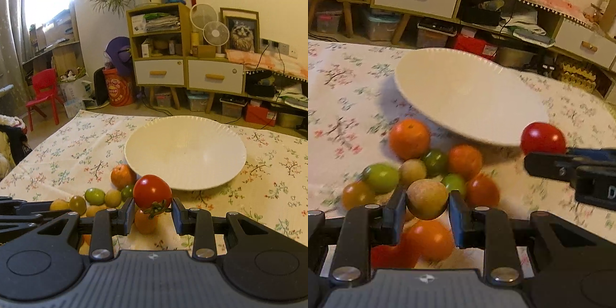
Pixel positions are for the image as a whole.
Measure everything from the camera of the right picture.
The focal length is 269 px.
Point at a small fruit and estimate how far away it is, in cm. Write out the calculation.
Pixel: (426, 199)
Opposite edges: (427, 178), (427, 220)
Size in pixels = 220 − 178 = 42 px
Actual size ≈ 2.3 cm
Depth = focal length × actual size / size in pixels = 269 × 2.3 / 42 = 14.7 cm
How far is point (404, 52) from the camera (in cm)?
45.7
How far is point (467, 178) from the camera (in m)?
0.26
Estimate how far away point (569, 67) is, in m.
1.35
